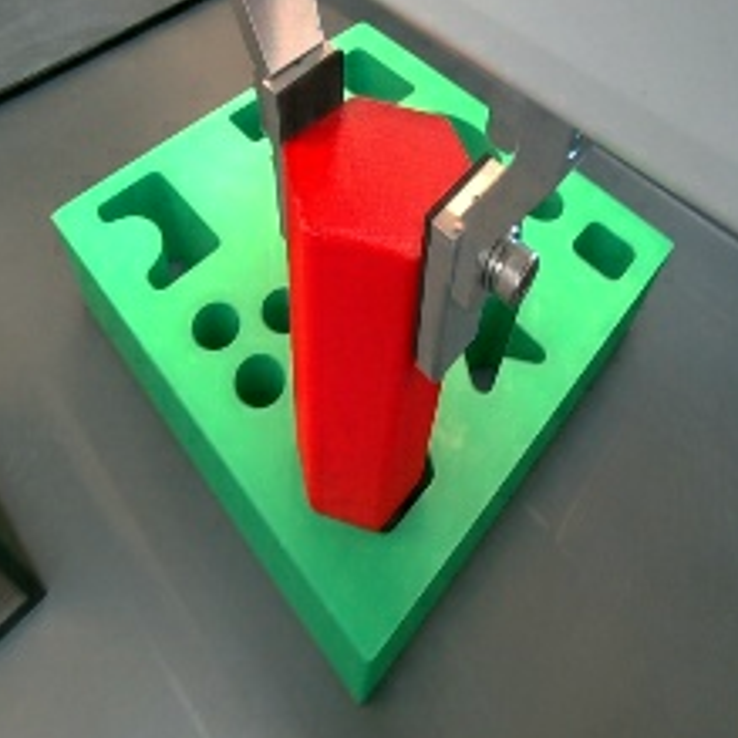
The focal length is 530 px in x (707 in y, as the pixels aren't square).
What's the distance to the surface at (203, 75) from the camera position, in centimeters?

About 41.8 centimeters

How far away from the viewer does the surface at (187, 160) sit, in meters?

About 0.285 meters

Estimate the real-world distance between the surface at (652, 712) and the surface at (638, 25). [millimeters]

About 219 millimeters

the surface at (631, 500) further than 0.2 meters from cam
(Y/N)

Y

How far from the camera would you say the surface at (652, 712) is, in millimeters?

About 217 millimeters

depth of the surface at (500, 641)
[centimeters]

About 22.6 centimeters

